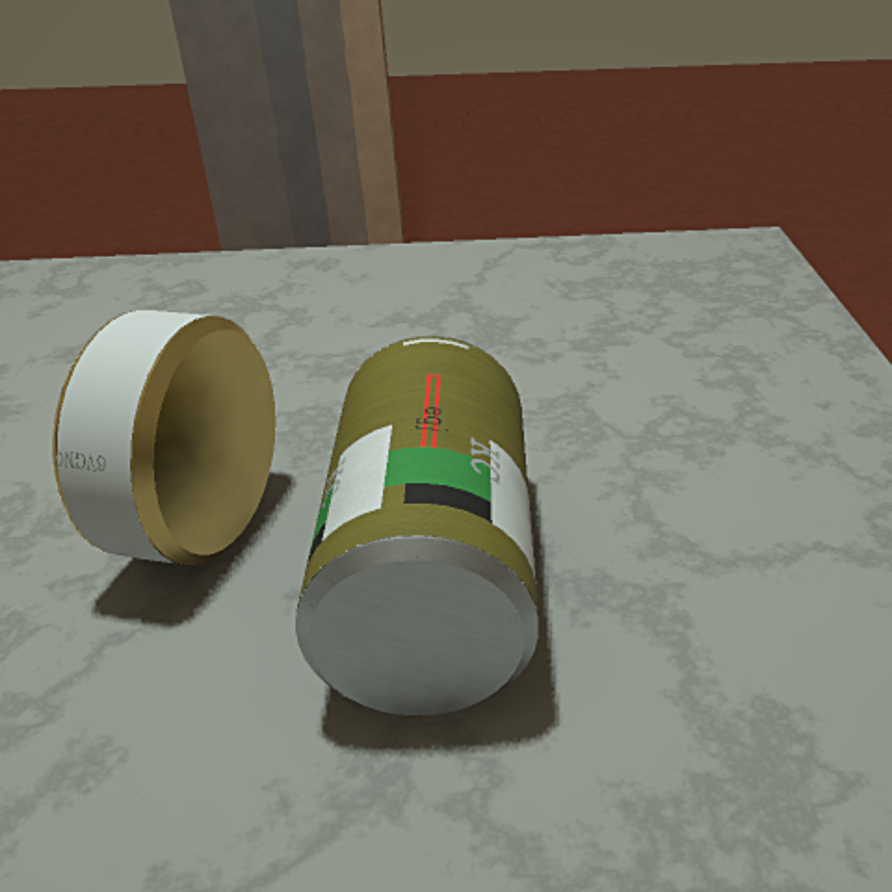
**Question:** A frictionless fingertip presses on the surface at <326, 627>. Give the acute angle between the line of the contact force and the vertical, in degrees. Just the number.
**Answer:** 90

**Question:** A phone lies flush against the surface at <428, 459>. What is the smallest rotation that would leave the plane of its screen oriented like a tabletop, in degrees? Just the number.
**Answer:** 7

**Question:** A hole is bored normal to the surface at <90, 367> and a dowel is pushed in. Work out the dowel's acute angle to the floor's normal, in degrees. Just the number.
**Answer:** 28

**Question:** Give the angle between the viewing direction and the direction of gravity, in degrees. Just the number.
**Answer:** 57

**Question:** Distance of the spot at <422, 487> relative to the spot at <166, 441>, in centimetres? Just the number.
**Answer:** 9

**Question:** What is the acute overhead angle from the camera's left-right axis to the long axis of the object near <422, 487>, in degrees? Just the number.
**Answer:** 89

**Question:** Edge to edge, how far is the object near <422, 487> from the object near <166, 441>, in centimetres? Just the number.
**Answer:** 3

